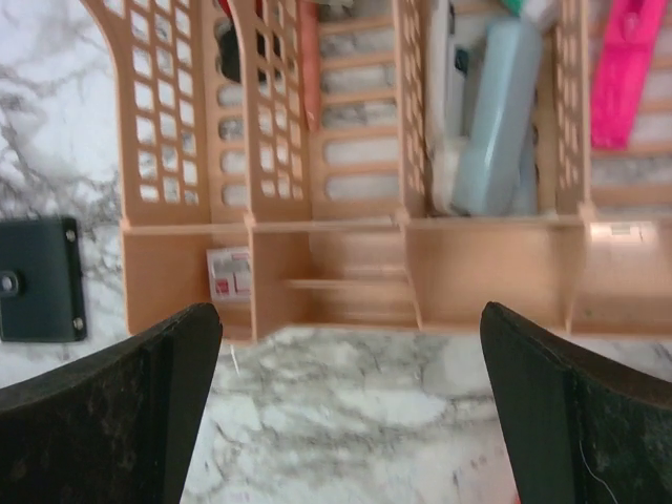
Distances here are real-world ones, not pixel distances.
The spot at (x=344, y=76) to the spot at (x=401, y=124), how far?
Answer: 110 mm
How much distance separates the camera from the spot at (x=344, y=76)?
Answer: 306 mm
Are the camera and the spot at (x=127, y=166) separated by more than 210 mm?
Answer: yep
distance the spot at (x=91, y=150) and the spot at (x=127, y=166)
Answer: 144 mm
whats closer to the camera the spot at (x=401, y=124) or the spot at (x=91, y=150)
Answer: the spot at (x=401, y=124)
The spot at (x=397, y=292) further away than the spot at (x=255, y=109)?
Answer: yep
Along the viewing direction, how far away is the spot at (x=482, y=135)?
Answer: 237 mm
